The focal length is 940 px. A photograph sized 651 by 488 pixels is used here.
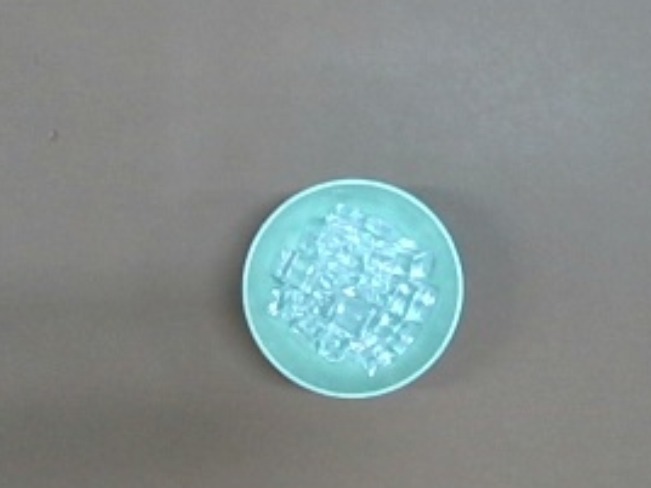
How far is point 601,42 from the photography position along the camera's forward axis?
0.612 meters

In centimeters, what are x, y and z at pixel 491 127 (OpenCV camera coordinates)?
(11.0, -7.7, 61.7)

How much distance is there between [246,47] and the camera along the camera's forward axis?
2.019 ft

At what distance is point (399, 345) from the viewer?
0.604m

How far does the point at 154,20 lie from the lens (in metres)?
0.615

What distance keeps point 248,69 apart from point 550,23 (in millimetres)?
199

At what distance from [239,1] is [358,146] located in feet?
0.401

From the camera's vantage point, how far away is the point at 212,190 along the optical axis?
2.045ft

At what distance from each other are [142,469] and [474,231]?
276mm

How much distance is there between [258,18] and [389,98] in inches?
3.94

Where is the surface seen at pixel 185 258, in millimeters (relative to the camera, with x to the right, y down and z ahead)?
(-92, 10, 627)

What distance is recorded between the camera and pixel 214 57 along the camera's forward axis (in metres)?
0.616

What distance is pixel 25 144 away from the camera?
2.042ft

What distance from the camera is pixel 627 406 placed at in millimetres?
630

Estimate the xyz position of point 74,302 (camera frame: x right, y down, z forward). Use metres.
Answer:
(-0.167, 0.039, 0.630)

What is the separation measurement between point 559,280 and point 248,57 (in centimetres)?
25.3

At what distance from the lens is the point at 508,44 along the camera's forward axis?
2.011 feet

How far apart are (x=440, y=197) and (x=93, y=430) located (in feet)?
0.922
